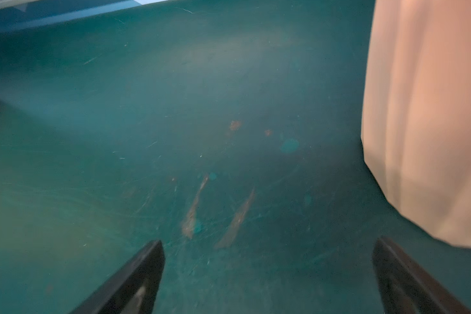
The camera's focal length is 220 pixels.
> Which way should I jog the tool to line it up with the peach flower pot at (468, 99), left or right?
Right.
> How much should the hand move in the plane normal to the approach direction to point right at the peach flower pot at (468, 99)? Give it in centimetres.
Right by 6.9 centimetres, then up by 6.3 centimetres.
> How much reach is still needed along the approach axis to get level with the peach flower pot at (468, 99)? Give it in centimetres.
1.2 centimetres.
